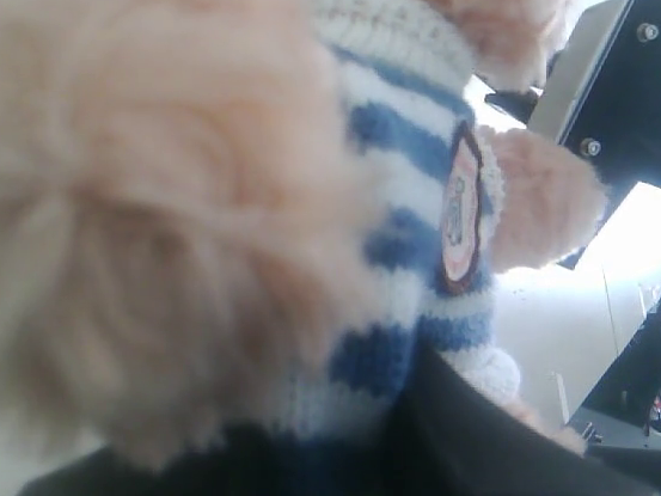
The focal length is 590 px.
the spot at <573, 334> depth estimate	68.7 centimetres
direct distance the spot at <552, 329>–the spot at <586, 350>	11.4 centimetres
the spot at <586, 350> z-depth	71.6 centimetres
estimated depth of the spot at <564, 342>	65.6 centimetres
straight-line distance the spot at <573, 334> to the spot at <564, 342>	3.8 centimetres
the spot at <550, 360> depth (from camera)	61.2 centimetres
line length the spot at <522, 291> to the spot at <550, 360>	8.6 centimetres
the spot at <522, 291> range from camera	58.0 centimetres
